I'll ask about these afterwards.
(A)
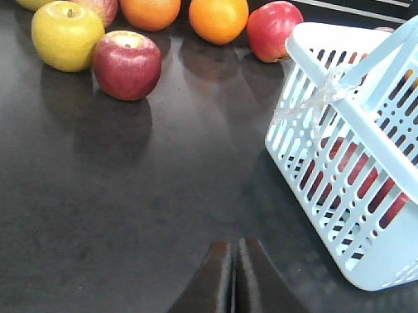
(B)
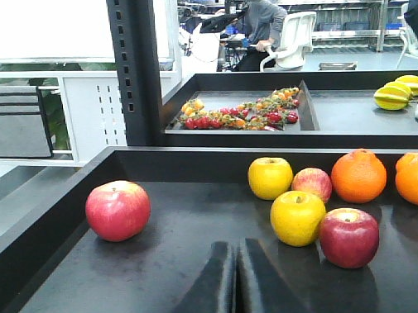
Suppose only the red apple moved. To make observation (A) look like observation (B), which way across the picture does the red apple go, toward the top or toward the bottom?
toward the bottom
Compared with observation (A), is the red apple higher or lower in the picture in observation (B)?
lower
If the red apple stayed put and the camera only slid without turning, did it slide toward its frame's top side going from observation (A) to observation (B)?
yes
